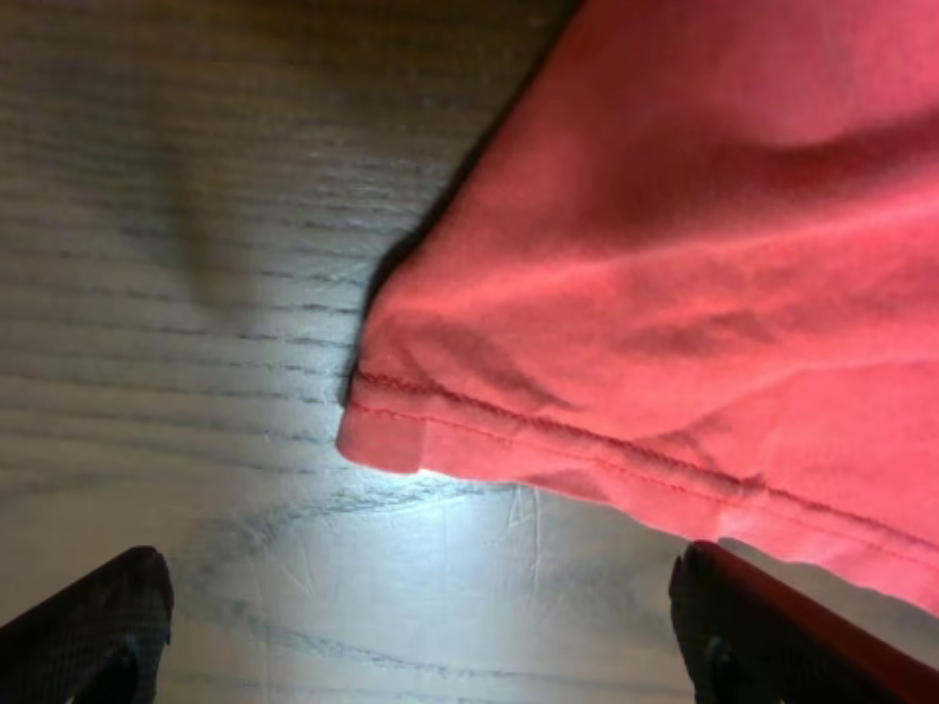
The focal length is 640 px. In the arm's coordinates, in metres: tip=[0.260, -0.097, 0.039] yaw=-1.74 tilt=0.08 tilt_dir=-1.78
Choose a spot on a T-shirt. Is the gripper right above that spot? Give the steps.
T-shirt: pixel (703, 333)
Going straight down, the gripper lands at: (403, 425)
Offset right in the picture ≈ 0.064 m
Offset up in the picture ≈ 0.017 m
Picture right, in the arm's axes = (cos(yaw), sin(yaw)) = (cos(-1.74), sin(-1.74)) = (-0.168, -0.986)
Picture up, in the arm's axes = (-sin(yaw), cos(yaw)) = (0.986, -0.168)
Move = offset right × picture right + offset up × picture up = 0.064 × (-0.168, -0.986) + 0.017 × (0.986, -0.168) = (0.006, -0.066) m
Goal = tip + move = (0.260, -0.097) + (0.006, -0.066) = (0.266, -0.163) m
Distance to move = √(0.006² + (-0.066)²) = 0.066 m
Lined up (within 0.02 m)? 0.066 ≥ 0.02, so no
